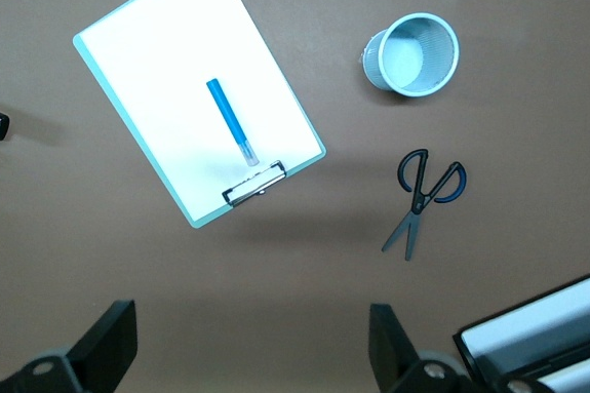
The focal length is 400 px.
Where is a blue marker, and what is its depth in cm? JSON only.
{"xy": [214, 87], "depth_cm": 52.6}
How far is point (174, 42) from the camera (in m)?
0.527
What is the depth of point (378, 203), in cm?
56.8
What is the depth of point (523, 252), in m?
0.580
